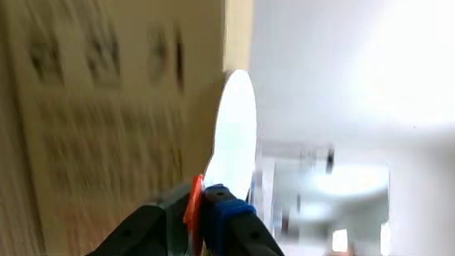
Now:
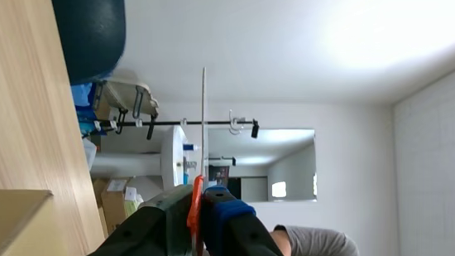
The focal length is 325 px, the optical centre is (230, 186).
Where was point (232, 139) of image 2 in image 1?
[301, 179]
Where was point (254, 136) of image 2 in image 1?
[328, 170]
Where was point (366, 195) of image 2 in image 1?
[447, 251]
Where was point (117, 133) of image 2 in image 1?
hidden
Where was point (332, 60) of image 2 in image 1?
[416, 101]
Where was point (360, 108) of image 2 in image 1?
[442, 158]
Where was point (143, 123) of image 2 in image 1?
hidden
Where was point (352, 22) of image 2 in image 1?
[442, 59]
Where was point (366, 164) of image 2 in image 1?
[449, 217]
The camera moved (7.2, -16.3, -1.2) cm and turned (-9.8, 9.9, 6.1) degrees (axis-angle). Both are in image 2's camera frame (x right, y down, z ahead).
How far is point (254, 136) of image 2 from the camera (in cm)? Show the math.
Match in image 1: (328, 170)
Lens distortion: small
Corrected for the turn = (328, 170) rotated by (9.8, -9.9, -6.1) degrees = (266, 107)
Disparity in y = 107 - 136 = -29 px
Pixels from centre = 107 - 186 = -79 px
Depth = (focal length · move down - pixels from centre · move ahead) / disparity = (325 · (-16.3) - (-79) · (-1.2)) / (-29) = (-5297.5 - 94.8) / (-29) = -5392.3 / (-29) = 185.9 cm
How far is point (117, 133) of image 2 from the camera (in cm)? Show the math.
Match in image 1: hidden, so can't triangulate
Depth by eye ≈ 234.1 cm
